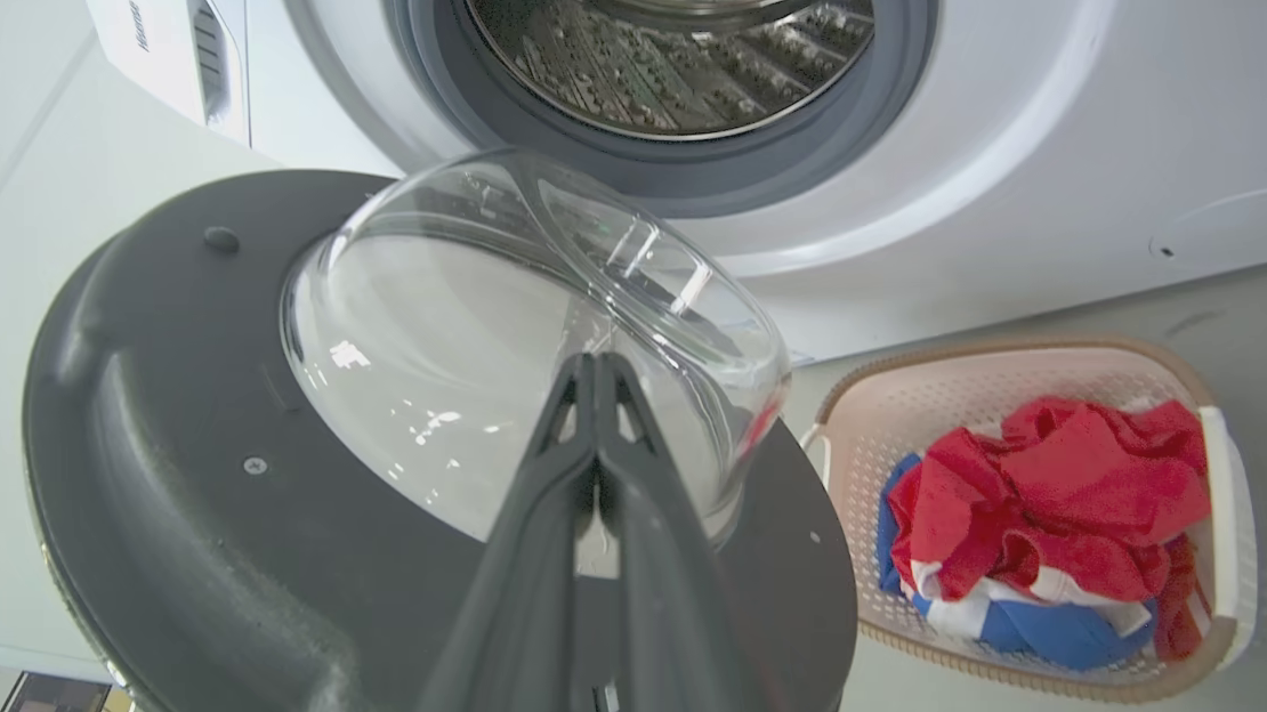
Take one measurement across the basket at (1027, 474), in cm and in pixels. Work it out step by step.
Actual span ≈ 24.6 cm
Opposite edges: (1008, 340), (1058, 693)
Span in the image = √((1058 − 1008)² + (693 − 340)²) = 357 px
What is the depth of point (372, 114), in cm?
46.0
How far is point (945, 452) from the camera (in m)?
0.50
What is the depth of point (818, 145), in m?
0.40
